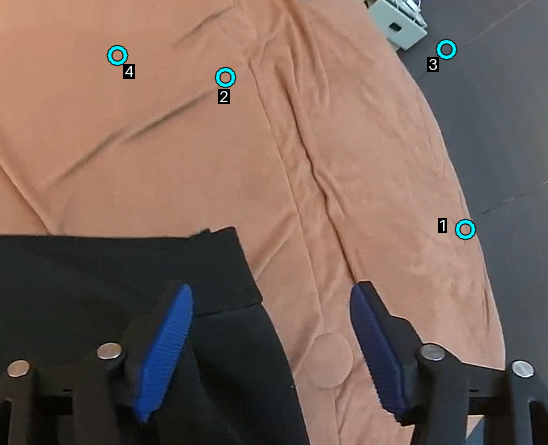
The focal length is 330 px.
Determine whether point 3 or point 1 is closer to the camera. point 1
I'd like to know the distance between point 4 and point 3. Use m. 1.419
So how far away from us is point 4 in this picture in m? 0.231
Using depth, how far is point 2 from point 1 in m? 0.468
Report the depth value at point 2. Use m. 0.298
